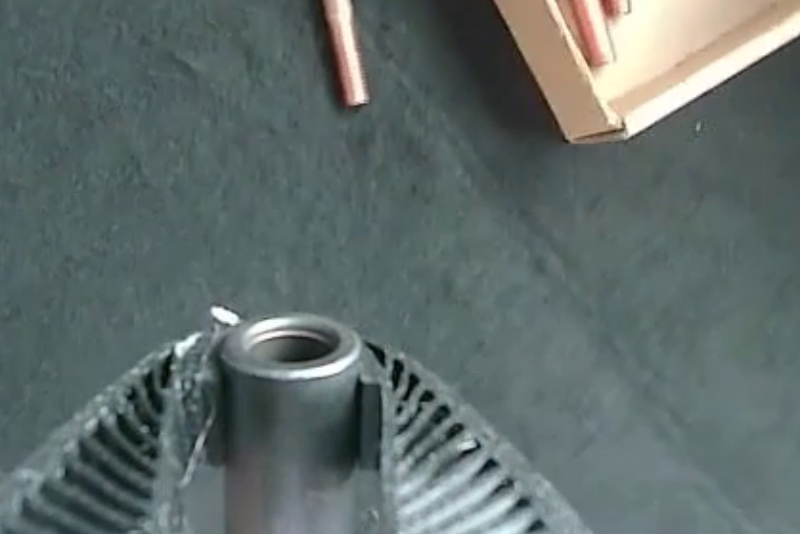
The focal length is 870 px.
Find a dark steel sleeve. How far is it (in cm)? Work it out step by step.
Position in the image: (289, 368)
Opposite edges: (226, 459), (356, 459)
Size in the image = 356 - 226 = 130 px
Real size: about 1.9 cm
Depth = focal length * real size / size in the image = 870 * 1.9 / 130 = 12.7 cm
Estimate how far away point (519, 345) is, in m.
0.324
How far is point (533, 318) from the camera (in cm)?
32.6
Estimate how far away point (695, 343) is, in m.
0.339
